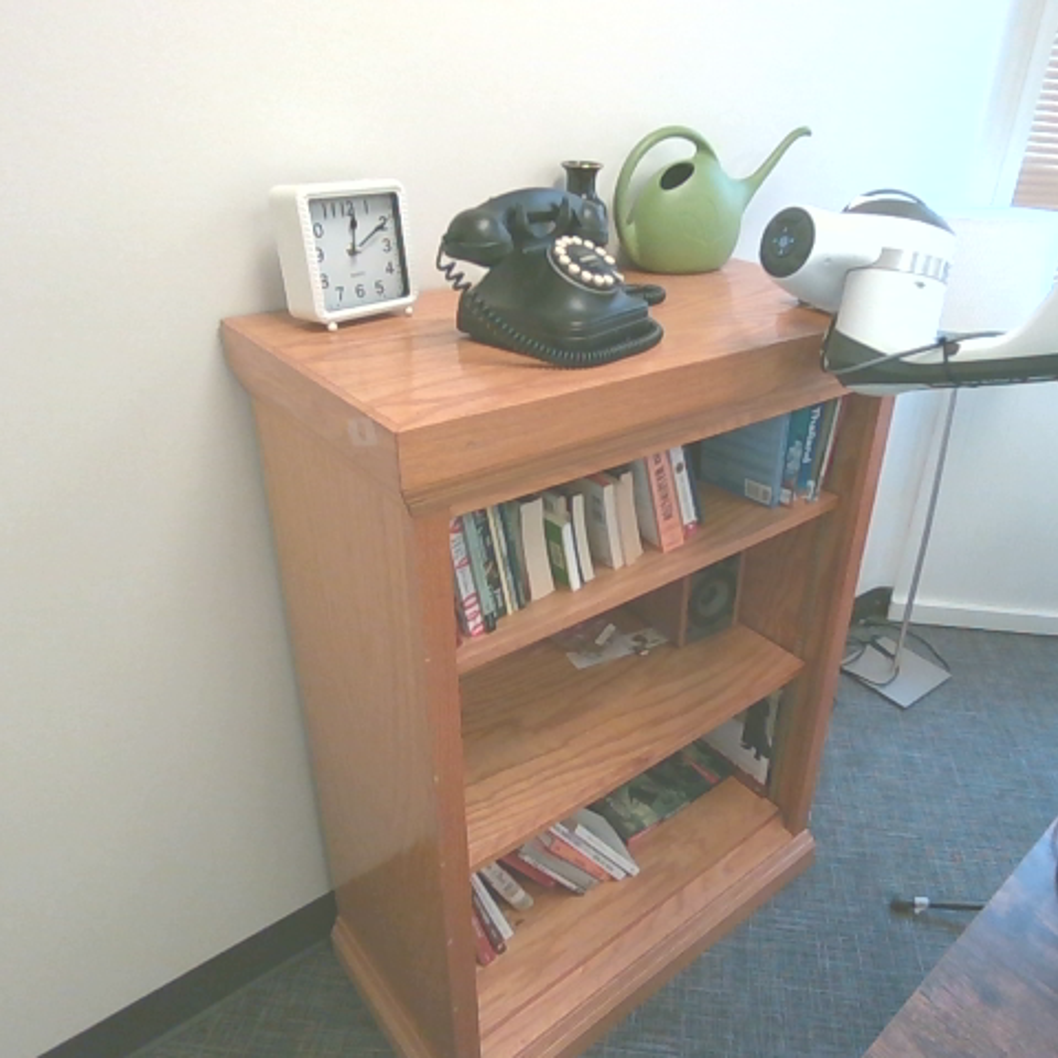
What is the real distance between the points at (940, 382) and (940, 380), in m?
0.006
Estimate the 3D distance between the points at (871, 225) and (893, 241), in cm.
2.7
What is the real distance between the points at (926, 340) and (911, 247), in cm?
8.7
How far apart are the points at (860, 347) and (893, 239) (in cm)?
10.2
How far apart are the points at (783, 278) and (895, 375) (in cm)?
14.6
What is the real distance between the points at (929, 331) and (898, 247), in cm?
8.4
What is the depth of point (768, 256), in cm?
87.7
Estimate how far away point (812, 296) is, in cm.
89.9
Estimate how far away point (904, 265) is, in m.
0.821
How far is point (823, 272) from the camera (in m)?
0.858
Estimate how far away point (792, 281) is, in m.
0.866
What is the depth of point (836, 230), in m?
0.837
